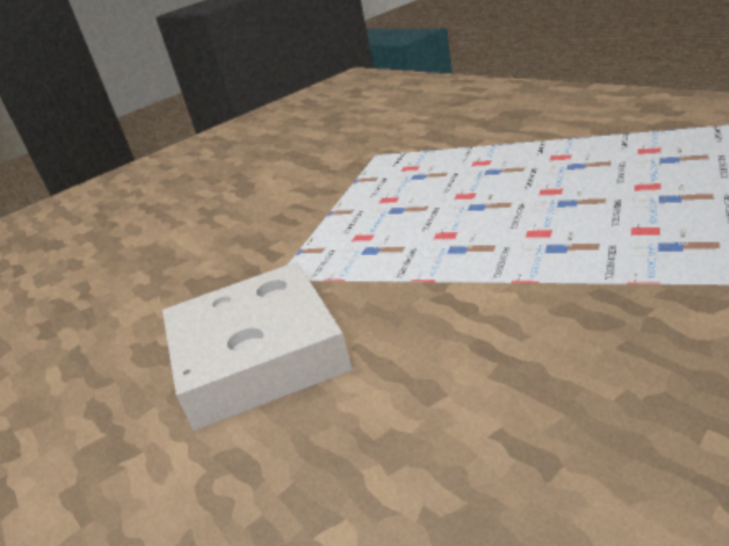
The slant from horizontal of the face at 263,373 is 90°.
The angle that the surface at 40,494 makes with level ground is 0°.
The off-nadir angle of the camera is 61°.
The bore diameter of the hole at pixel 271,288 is 1.9 centimetres.
